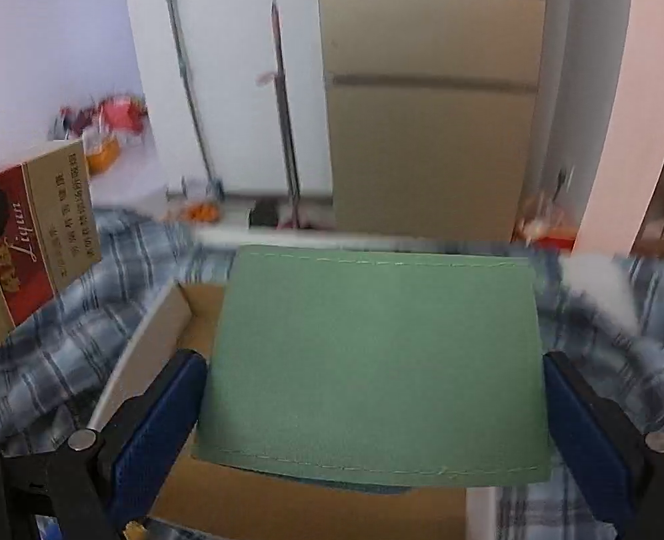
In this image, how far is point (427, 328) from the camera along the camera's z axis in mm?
110

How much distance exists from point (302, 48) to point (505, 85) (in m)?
0.802

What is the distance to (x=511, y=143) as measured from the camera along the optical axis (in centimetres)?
90.4

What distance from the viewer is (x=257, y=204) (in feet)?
5.785

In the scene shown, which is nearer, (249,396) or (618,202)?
(249,396)

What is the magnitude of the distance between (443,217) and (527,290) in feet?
3.357

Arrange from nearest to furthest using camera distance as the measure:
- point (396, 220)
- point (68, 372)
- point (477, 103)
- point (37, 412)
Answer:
point (37, 412)
point (68, 372)
point (477, 103)
point (396, 220)

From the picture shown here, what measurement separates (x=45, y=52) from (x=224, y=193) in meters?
1.901

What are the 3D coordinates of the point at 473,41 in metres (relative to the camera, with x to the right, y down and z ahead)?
(0.304, -0.501, 0.761)

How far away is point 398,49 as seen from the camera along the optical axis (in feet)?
2.673

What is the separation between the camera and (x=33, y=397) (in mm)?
245

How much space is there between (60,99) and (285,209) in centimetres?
206.4

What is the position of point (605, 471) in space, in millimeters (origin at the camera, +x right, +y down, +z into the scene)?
(54, 43, 63)

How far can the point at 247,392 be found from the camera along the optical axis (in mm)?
105

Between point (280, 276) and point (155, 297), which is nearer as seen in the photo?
point (280, 276)

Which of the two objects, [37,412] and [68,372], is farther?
[68,372]

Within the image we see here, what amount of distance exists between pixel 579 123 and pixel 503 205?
434mm

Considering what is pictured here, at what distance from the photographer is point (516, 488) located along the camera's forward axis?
212mm

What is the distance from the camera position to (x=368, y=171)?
3.433 feet

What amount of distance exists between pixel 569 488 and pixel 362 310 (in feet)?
0.687

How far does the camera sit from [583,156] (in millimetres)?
1059

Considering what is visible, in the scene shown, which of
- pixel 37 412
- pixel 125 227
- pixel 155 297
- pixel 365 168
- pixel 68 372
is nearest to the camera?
pixel 37 412

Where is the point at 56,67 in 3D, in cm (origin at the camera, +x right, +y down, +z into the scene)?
(-200.4, -136.6, 215.6)
